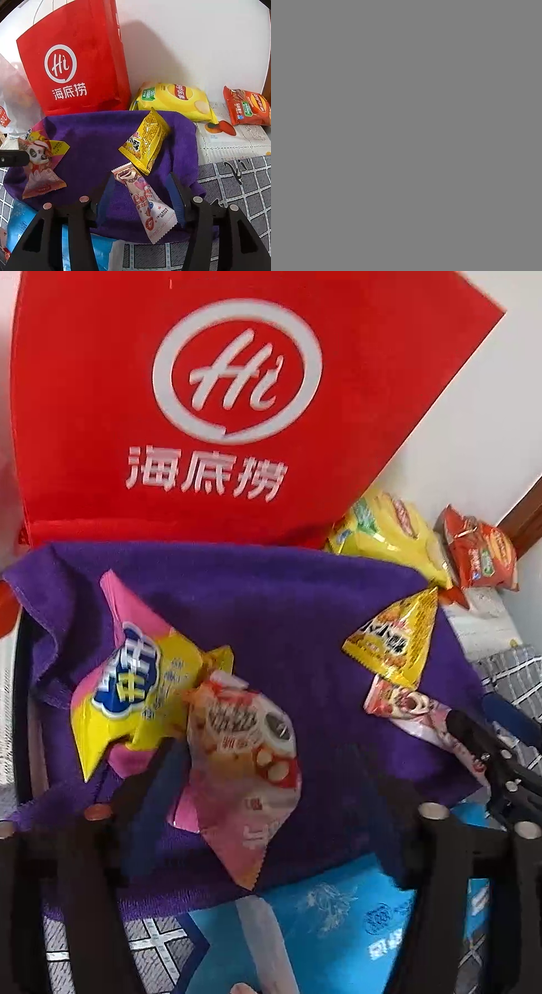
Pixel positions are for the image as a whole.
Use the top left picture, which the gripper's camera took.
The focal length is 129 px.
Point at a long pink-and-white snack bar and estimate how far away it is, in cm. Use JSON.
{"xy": [151, 206], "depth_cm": 10.8}
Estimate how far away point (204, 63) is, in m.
0.26
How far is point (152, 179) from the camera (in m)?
0.17
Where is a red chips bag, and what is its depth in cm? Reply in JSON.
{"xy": [247, 108], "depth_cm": 23.5}
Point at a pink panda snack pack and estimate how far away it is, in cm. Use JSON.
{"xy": [40, 167], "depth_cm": 13.7}
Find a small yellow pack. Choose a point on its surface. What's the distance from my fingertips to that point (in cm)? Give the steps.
Where the fingertips would meet: pixel (142, 177), depth ≈ 12.9 cm
Small yellow pack: pixel (147, 142), depth ≈ 17.8 cm
Forward = object depth - fingertip depth = 17.8 - 12.9 = 4.9 cm
Right of the fingertips ≈ 0.7 cm
Down from the fingertips ≈ -3.6 cm
Total distance = √(forward² + right² + down²) = √(4.9² + 0.7² + (-3.6)²) = 6.1 cm
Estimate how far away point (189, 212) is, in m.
0.07
